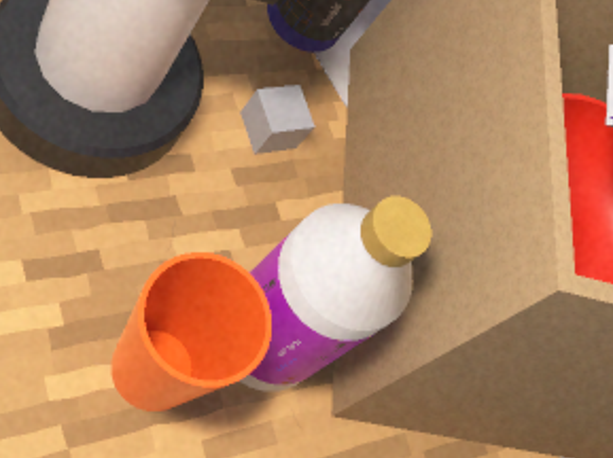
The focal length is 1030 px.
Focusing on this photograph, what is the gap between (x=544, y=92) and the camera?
0.458 metres

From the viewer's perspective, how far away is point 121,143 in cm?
57.2

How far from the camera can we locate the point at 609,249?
64.1cm

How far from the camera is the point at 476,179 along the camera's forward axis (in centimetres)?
49.9

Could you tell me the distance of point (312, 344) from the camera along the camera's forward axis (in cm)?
51.5

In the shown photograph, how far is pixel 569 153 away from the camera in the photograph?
0.639 m

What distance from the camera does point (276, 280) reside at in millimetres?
508

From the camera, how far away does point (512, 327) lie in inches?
17.91

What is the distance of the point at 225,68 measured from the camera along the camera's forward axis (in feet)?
2.176
